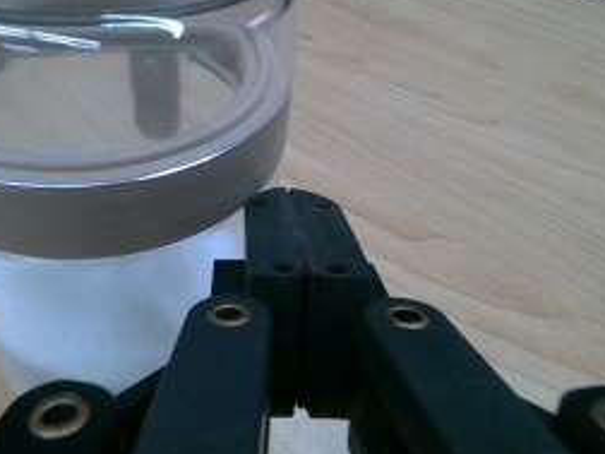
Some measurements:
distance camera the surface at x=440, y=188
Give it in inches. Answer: 9.1 inches
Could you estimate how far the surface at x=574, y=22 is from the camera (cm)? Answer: 38.1 centimeters
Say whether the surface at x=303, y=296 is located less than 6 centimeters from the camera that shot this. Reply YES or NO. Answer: NO
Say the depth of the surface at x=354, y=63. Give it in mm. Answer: 299 millimeters
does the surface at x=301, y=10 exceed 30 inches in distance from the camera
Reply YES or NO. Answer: NO
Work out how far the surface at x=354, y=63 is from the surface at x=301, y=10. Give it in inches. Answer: 2.7 inches
